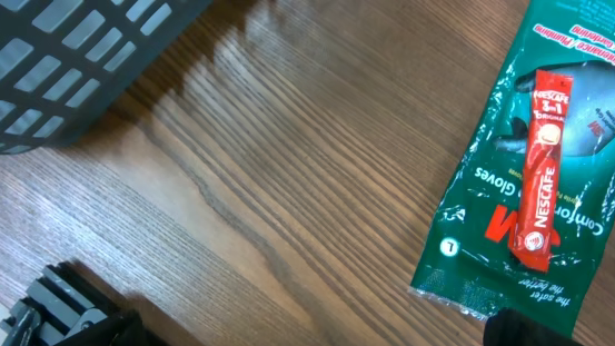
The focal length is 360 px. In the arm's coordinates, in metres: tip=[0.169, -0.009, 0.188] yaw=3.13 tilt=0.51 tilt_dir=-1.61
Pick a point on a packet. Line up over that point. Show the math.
Packet: at (601, 42)
Going straight down, the gripper lands at: (316, 255)
Error right in the image ≈ 0.228 m
Error up in the image ≈ 0.173 m
Image right, in the arm's axes = (cos(yaw), sin(yaw)) = (cos(3.13), sin(3.13)) = (-1.000, 0.012)
Image up, in the arm's axes = (-sin(yaw), cos(yaw)) = (-0.012, -1.000)
Move = error right × image right + error up × image up = 0.228 × (-1.000, 0.012) + 0.173 × (-0.012, -1.000) = (-0.230, -0.170) m
Goal = tip + move = (0.169, -0.009) + (-0.230, -0.170) = (-0.061, -0.179) m
Length of the move = √((-0.230)² + (-0.170)²) = 0.286 m
Lined up before the move (within 0.02 m)? 0.286 ≥ 0.02, so no
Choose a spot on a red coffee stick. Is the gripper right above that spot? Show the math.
Red coffee stick: at (532, 238)
Going straight down, the gripper lands at: (316, 255)
Error right in the image ≈ 0.168 m
Error up in the image ≈ 0.016 m
Image right, in the arm's axes = (cos(yaw), sin(yaw)) = (cos(3.13), sin(3.13)) = (-1.000, 0.012)
Image up, in the arm's axes = (-sin(yaw), cos(yaw)) = (-0.012, -1.000)
Move = error right × image right + error up × image up = 0.168 × (-1.000, 0.012) + 0.016 × (-0.012, -1.000) = (-0.168, -0.014) m
Goal = tip + move = (0.169, -0.009) + (-0.168, -0.014) = (0.001, -0.023) m
Length of the move = √((-0.168)² + (-0.014)²) = 0.169 m
Lined up (within 0.02 m)? 0.169 ≥ 0.02, so no
